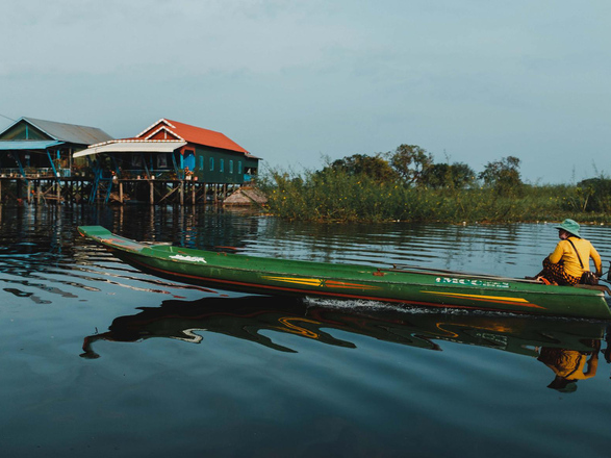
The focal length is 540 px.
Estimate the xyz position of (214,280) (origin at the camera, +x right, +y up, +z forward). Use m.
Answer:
(-1.27, -0.73, 7.64)

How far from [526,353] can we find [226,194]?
145 feet

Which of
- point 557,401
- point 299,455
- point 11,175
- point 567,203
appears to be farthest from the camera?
point 11,175

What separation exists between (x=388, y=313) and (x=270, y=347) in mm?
2173

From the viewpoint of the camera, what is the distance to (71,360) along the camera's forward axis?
5.15 meters

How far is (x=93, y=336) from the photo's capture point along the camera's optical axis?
5.95 meters

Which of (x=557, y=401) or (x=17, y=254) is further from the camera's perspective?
(x=17, y=254)

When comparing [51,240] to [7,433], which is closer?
[7,433]

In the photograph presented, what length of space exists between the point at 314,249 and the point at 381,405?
374 inches

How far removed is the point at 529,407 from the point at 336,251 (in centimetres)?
904

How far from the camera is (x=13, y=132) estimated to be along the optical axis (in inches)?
1587

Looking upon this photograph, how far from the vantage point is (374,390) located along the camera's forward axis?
4.47 metres

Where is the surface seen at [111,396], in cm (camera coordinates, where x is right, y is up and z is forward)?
(-154, -133, 431)

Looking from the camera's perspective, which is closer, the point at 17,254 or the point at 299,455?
the point at 299,455

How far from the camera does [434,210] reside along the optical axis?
75.8 feet

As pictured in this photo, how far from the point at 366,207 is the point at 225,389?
1848 cm

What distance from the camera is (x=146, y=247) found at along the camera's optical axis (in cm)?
805

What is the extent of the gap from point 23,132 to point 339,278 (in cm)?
3978

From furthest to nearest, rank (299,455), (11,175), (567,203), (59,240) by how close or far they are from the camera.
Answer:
(11,175), (567,203), (59,240), (299,455)

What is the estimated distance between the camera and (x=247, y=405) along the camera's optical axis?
4153mm

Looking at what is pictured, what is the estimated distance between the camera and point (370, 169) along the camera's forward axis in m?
41.9

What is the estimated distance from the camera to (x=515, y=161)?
50.5 m

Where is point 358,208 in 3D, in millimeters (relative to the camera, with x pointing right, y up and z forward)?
(2235, 846, 22625)
